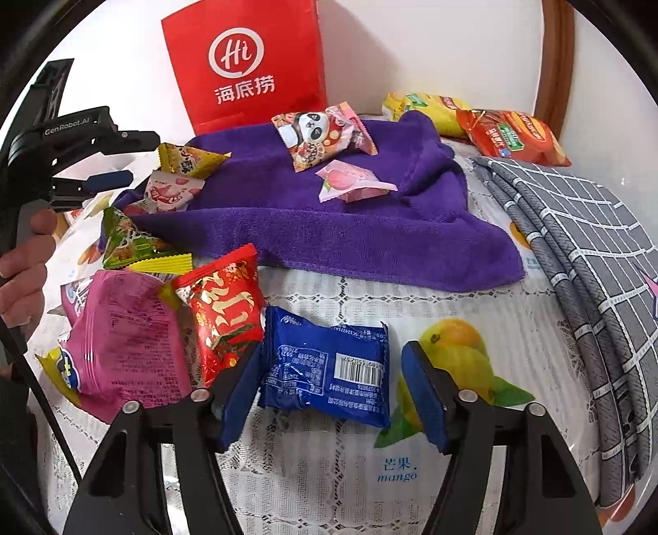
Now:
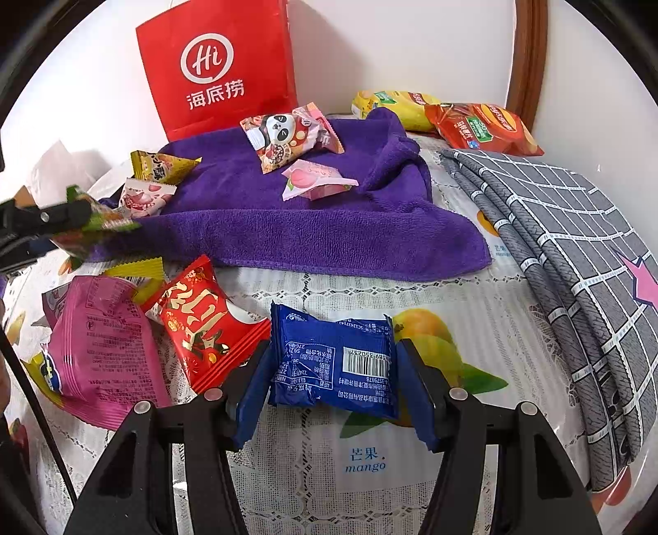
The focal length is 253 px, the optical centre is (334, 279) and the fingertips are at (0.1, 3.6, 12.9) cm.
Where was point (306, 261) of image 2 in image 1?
[344, 265]
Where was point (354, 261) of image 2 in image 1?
[392, 267]
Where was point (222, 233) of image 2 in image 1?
[257, 232]
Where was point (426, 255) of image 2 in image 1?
[463, 265]
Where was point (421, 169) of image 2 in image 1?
[459, 177]
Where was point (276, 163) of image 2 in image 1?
[309, 162]
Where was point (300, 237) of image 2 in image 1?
[338, 240]
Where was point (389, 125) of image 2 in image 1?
[423, 129]
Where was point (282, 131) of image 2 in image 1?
[315, 129]
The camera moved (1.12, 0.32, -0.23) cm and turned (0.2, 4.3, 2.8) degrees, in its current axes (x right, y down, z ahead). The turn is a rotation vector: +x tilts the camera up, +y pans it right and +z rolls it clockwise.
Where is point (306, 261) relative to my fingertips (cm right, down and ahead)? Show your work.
Same point in image 1: (344, 265)
Lens distortion: small
With the camera's turn undone = (344, 265) rotated by (-0.2, -4.3, -2.8) degrees = (324, 266)
Shift in x = 324 - 306 = 18 px
Pixels from centre = 324 - 334 = -10 px
Depth = (focal length · move right - pixels from centre · move ahead) / shift = (253 · 1.12 - (-10) · (-0.23)) / 18 = (283.36 - 2.3) / 18 = 281.06 / 18 = 15.6 cm
Right of the camera = (x - centre x) · depth / focal length = (306 - 334) · 15.6 / 253 = -1.7 cm
Down from the camera = (y - centre y) · depth / focal length = (261 - 279) · 15.6 / 253 = -1.1 cm
From the fingertips = (right, down, depth) - fingertips = (-1.7, -1.1, 15.6) - (0.1, 3.6, 12.9) = (-1.8, -4.7, 2.7) cm
Is that point where the fingertips would close? no
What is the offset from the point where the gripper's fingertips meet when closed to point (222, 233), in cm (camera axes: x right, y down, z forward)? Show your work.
Same point in image 1: (257, 232)
Lens distortion: too large to triangulate
Depth ≈ 14.3 cm
Right of the camera ≈ -6.9 cm
Down from the camera ≈ -2.8 cm
From the fingertips = (right, down, depth) - fingertips = (-6.9, -2.8, 14.3) - (0.1, 3.6, 12.9) = (-7.0, -6.4, 1.4) cm
Is that point where the fingertips would close? no
